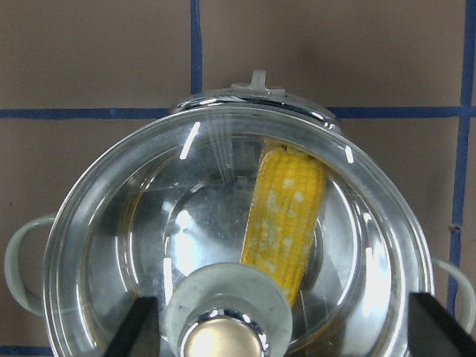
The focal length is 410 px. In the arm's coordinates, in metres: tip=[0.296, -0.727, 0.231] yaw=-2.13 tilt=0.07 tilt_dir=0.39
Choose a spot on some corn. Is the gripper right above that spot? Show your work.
Corn: at (290, 180)
Where the gripper would land: (278, 226)
Error right in the image: about 0.008 m
Error up in the image: about 0.034 m
Image right, in the arm's axes = (cos(yaw), sin(yaw)) = (cos(-2.13), sin(-2.13)) = (-0.531, -0.848)
Image up, in the arm's axes = (-sin(yaw), cos(yaw)) = (0.848, -0.531)
Move = error right * image right + error up * image up = 0.008 * (-0.531, -0.848) + 0.034 * (0.848, -0.531) = (0.025, -0.025) m
Goal = tip + move = (0.296, -0.727) + (0.025, -0.025) = (0.321, -0.752) m
Distance to move = sqrt(0.025^2 + (-0.025)^2) = 0.035 m
Lined up (within 0.02 m)? 0.035 >= 0.02, so no
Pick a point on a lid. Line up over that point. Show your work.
Lid: at (158, 209)
Where the gripper would land: (278, 226)
Error right in the image: about -0.101 m
Error up in the image: about 0.003 m
Image right, in the arm's axes = (cos(yaw), sin(yaw)) = (cos(-2.13), sin(-2.13)) = (-0.531, -0.848)
Image up, in the arm's axes = (-sin(yaw), cos(yaw)) = (0.848, -0.531)
Move = error right * image right + error up * image up = -0.101 * (-0.531, -0.848) + 0.003 * (0.848, -0.531) = (0.056, 0.084) m
Goal = tip + move = (0.296, -0.727) + (0.056, 0.084) = (0.352, -0.643) m
Distance to move = sqrt(0.056^2 + 0.084^2) = 0.101 m
Already lined up (within 0.02 m)? 0.101 >= 0.02, so no
